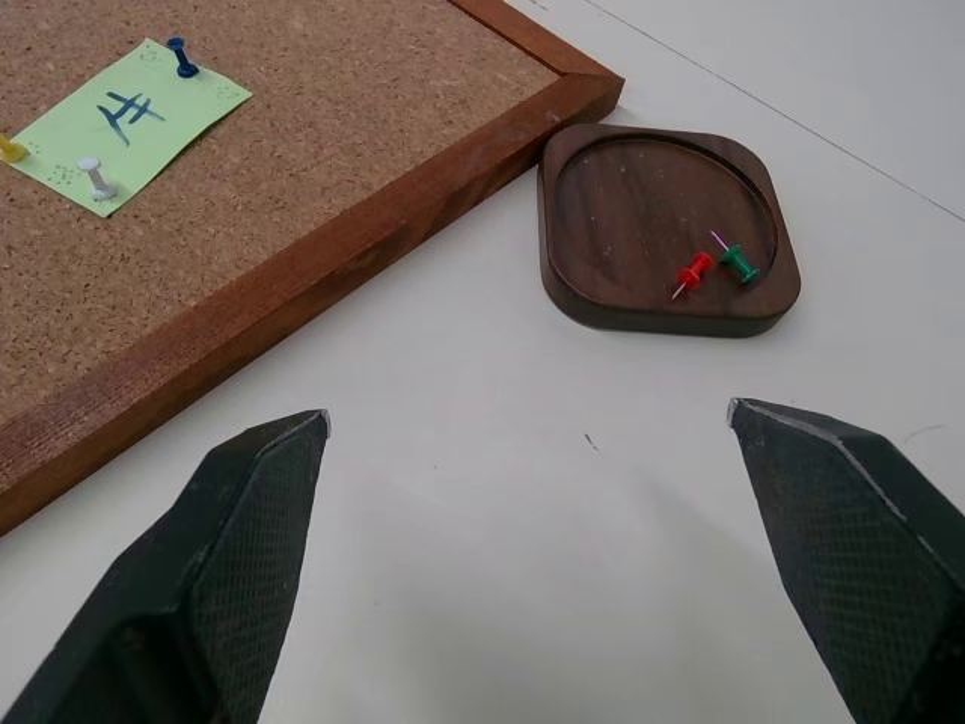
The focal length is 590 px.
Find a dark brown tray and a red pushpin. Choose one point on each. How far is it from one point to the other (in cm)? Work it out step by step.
Dark brown tray: at (634, 198), depth ≈ 21.5 cm
Red pushpin: at (694, 275), depth ≈ 19.1 cm
Gap across the image ≈ 3.4 cm
Depth gap = 21.5 − 19.1 = 2.4 cm
Distance = √(gap across the image² + depth gap²) = √(3.4² + 2.4²) = 4.2 cm
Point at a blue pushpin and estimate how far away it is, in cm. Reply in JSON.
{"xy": [183, 62], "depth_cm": 21.9}
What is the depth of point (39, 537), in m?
0.149
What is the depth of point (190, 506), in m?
0.066
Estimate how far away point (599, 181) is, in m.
0.217
